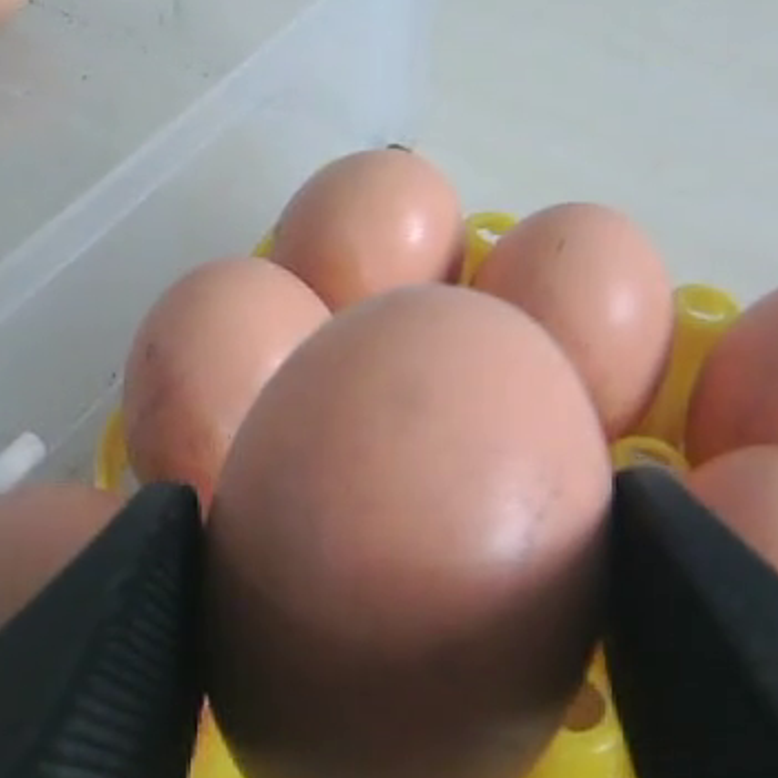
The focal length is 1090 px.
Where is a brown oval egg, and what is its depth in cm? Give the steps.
Location: (406, 524)
Endpoints: (210, 546), (601, 571)
Size in pixels = √((601 - 210)² + (571 - 546)²) = 392 px
True size ≈ 3.7 cm
Distance from the camera = focal length × true size / size in pixels = 1090 × 3.7 / 392 = 10.3 cm
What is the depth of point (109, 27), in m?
0.350
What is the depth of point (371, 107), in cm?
30.9
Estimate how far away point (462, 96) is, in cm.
34.8
